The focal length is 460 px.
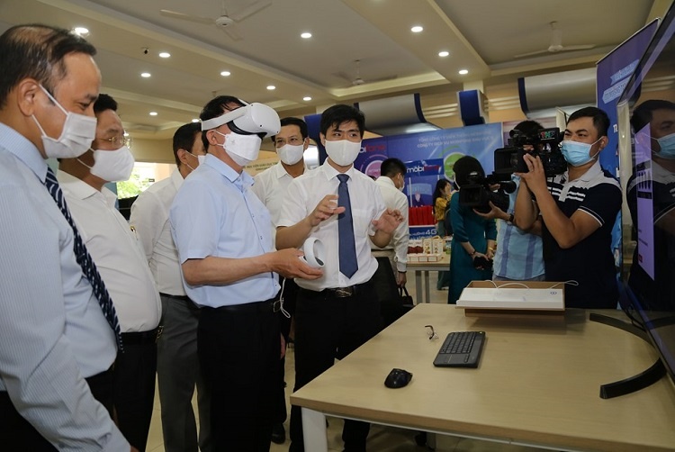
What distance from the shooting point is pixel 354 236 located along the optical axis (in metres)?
2.20

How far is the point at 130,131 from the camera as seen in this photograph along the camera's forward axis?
1182 cm

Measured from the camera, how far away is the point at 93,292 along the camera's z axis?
3.55 feet

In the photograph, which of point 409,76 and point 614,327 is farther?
point 409,76

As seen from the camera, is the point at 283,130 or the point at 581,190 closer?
the point at 581,190

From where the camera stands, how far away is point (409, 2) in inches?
191

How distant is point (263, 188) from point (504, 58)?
20.6ft

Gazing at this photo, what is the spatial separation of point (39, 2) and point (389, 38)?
4224mm

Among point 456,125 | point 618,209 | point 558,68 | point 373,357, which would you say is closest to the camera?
point 373,357

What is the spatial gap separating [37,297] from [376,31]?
6138 millimetres

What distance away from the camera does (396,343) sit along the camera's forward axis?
5.69ft

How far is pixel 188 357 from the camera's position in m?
2.29

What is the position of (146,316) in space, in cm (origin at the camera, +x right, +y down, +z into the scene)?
(-66, 31, 158)

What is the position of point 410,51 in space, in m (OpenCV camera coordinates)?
(1.08, -2.56, 6.77)

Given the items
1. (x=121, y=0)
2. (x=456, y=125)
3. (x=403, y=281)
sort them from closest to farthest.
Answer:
(x=403, y=281)
(x=121, y=0)
(x=456, y=125)

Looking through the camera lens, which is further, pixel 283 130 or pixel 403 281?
pixel 403 281

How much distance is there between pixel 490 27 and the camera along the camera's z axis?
6363mm

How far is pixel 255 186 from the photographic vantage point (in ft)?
10.7

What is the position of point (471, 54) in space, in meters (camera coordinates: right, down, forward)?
(2.01, -2.58, 6.91)

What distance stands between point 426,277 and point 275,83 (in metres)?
4.92

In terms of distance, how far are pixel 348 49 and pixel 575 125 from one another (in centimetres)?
522

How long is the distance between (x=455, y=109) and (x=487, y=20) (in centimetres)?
315

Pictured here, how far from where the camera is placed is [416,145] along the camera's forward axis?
7848 mm
